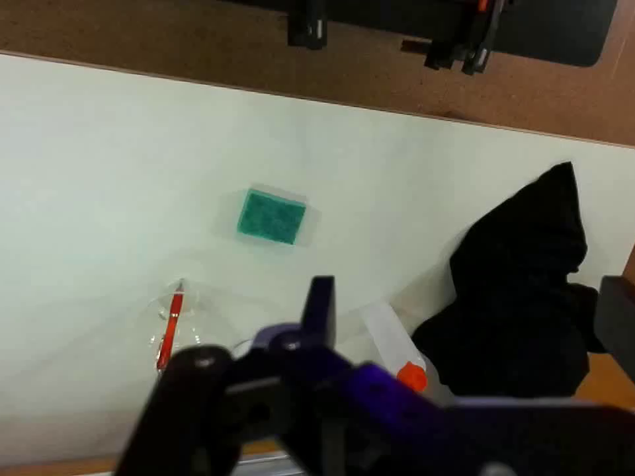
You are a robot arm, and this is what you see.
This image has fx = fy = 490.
1. I'd like the distance from the camera to the green sponge. [metres]
0.675
2. Exceeds 0.05 m in width: the green sponge? Reply YES or NO.
YES
